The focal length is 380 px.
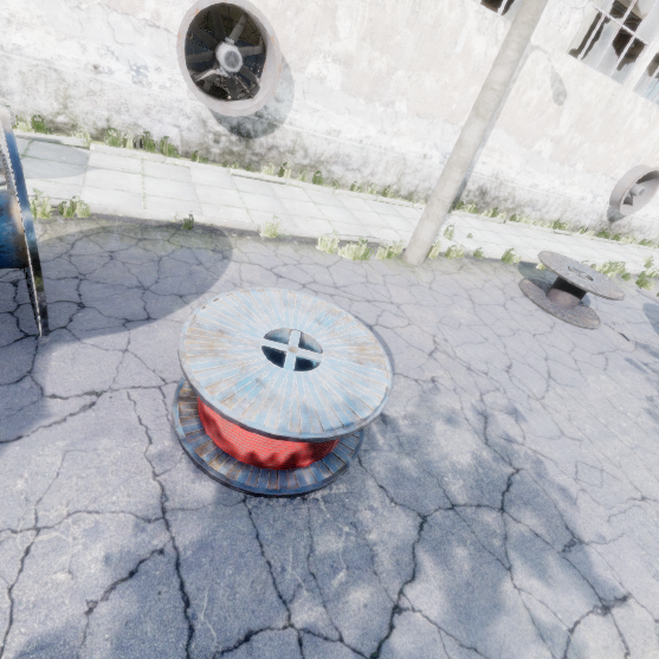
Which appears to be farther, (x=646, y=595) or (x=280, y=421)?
(x=646, y=595)

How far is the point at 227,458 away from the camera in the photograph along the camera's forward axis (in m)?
3.57

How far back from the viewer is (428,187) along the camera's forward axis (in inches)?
507

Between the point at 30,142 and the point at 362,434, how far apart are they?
8775 mm

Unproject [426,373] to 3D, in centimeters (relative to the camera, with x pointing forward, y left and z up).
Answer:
(555, -143, -63)

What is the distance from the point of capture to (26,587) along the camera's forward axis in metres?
2.55

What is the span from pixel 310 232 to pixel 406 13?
21.1 ft

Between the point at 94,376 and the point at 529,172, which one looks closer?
the point at 94,376

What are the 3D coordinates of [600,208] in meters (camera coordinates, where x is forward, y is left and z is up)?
(17.07, -12.56, 5.61)

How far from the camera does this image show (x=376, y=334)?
19.6 ft

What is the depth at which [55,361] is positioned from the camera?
12.8ft

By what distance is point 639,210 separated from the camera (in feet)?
56.2

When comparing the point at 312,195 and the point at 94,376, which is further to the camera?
the point at 312,195

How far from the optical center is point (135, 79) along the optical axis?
8.24 m

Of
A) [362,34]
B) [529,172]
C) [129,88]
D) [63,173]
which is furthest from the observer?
[529,172]

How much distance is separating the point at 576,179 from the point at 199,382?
17.9 m

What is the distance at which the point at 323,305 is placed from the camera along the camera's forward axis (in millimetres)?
4518

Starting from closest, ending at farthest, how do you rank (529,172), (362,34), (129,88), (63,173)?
(63,173) → (129,88) → (362,34) → (529,172)

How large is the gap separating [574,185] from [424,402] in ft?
50.6

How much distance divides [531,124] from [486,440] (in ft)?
41.4

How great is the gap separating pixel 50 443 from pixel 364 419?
2.66 m

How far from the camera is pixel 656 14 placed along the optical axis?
48.5 feet

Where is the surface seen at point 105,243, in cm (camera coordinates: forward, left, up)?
(572, 336, 131)
